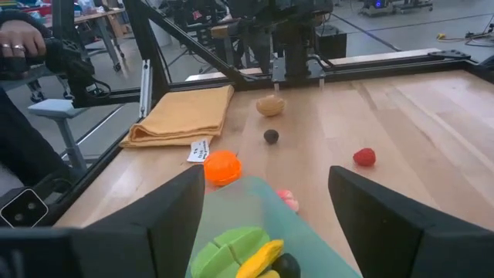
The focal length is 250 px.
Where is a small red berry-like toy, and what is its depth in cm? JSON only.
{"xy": [364, 157], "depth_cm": 32.7}
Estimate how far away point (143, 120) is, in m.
0.518
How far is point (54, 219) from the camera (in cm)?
32.8
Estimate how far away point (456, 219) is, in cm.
6.1
